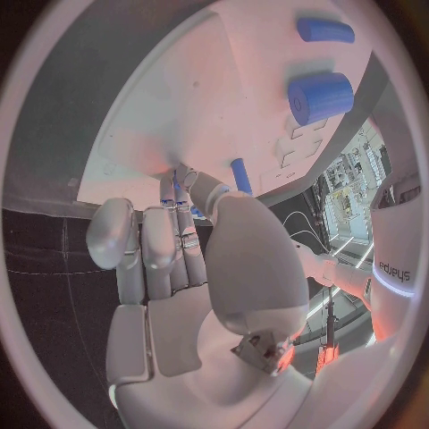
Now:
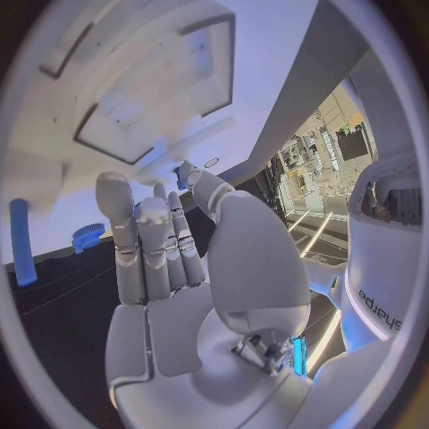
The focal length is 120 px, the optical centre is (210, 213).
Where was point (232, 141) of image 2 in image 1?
[302, 164]
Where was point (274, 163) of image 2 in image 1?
[321, 182]
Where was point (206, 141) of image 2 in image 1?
[293, 163]
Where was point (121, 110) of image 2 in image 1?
[293, 152]
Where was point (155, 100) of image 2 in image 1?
[299, 151]
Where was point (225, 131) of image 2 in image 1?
[302, 159]
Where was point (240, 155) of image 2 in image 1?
[302, 172]
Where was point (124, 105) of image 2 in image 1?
[294, 151]
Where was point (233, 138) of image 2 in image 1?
[303, 162]
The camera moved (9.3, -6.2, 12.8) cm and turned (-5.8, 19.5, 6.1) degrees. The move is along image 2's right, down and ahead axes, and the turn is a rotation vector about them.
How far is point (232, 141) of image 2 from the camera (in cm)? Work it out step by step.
Same point in image 1: (302, 164)
Lens distortion: too large to triangulate
Depth ≈ 15.2 cm
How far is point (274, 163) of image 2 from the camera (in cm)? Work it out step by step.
Same point in image 1: (321, 182)
Lens distortion: too large to triangulate
Depth ≈ 60.4 cm
